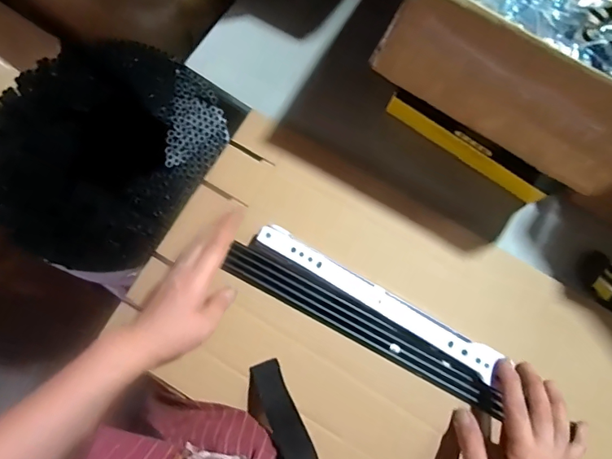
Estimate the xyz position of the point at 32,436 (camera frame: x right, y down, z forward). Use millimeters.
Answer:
(-232, 176, 372)

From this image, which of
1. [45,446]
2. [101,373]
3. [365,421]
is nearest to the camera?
[45,446]

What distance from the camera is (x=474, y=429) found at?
1.580 feet

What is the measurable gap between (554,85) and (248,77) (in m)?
0.35

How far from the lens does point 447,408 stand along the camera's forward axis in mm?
510

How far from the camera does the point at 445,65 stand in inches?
16.00

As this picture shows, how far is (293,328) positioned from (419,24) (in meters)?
0.37

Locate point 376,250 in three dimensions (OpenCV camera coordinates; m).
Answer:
(0.083, 0.025, 0.559)

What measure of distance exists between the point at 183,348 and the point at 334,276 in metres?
0.18

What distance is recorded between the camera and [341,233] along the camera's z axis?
1.838ft

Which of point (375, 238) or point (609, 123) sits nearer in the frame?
point (609, 123)

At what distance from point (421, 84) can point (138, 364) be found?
37.1cm

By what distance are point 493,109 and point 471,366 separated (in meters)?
0.26

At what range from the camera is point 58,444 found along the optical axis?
372 mm

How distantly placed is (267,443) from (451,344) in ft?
0.71

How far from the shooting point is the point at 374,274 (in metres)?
0.56

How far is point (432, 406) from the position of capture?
1.700 ft

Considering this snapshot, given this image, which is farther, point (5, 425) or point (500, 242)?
point (500, 242)

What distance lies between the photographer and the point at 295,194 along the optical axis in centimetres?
55.1

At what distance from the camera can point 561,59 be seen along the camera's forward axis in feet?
1.15

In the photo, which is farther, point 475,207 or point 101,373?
point 475,207

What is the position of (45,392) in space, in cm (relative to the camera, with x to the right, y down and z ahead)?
(-23.4, 14.7, 39.7)

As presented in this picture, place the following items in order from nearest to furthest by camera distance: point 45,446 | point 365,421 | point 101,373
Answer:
point 45,446
point 101,373
point 365,421
